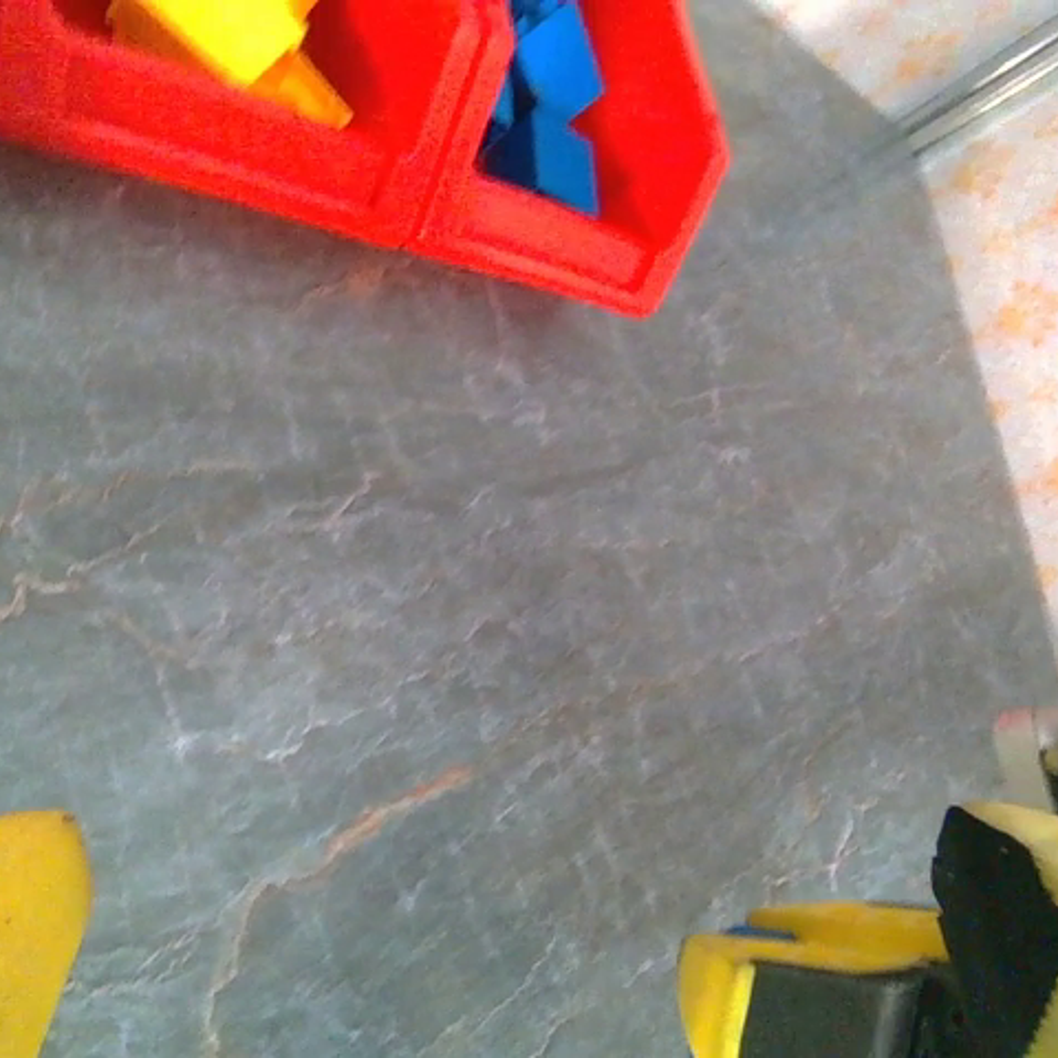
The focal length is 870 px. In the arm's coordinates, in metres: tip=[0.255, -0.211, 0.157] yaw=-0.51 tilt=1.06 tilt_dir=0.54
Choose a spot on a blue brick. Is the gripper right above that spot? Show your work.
Blue brick: at (556, 65)
Where the gripper would land: (90, 877)
Offset right in the picture ≈ 0.106 m
Offset up in the picture ≈ 0.295 m
Picture right, in the arm's axes = (cos(yaw), sin(yaw)) = (cos(-0.51), sin(-0.51)) = (0.873, -0.488)
Picture up, in the arm's axes = (-sin(yaw), cos(yaw)) = (0.488, 0.873)
Move = offset right × picture right + offset up × picture up = 0.106 × (0.873, -0.488) + 0.295 × (0.488, 0.873) = (0.236, 0.206) m
Goal = tip + move = (0.255, -0.211) + (0.236, 0.206) = (0.491, -0.005) m
Distance to move = √(0.236² + 0.206²) = 0.313 m
Lined up (within 0.02 m)? 0.313 ≥ 0.02, so no
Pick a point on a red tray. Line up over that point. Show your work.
Red tray: at (76, 93)
Where the gripper would land: (90, 877)
Offset right in the picture ≈ -0.047 m
Offset up in the picture ≈ 0.173 m
Picture right, in the arm's axes = (cos(yaw), sin(yaw)) = (cos(-0.51), sin(-0.51)) = (0.873, -0.488)
Picture up, in the arm's axes = (-sin(yaw), cos(yaw)) = (0.488, 0.873)
Move = offset right × picture right + offset up × picture up = -0.047 × (0.873, -0.488) + 0.173 × (0.488, 0.873) = (0.043, 0.174) m
Goal = tip + move = (0.255, -0.211) + (0.043, 0.174) = (0.298, -0.037) m
Distance to move = √(0.043² + 0.174²) = 0.179 m
Lined up before moving (within 0.02 m)? 0.179 ≥ 0.02, so no
